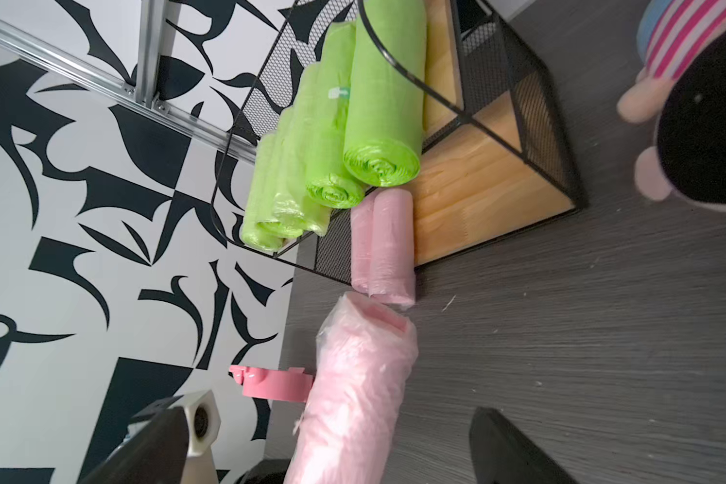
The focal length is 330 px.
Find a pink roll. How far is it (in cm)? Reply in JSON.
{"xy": [366, 339], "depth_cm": 18.5}
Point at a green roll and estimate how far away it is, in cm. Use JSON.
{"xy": [385, 106], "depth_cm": 19.8}
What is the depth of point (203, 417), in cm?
22.2
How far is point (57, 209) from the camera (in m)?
0.59
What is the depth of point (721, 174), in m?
0.16
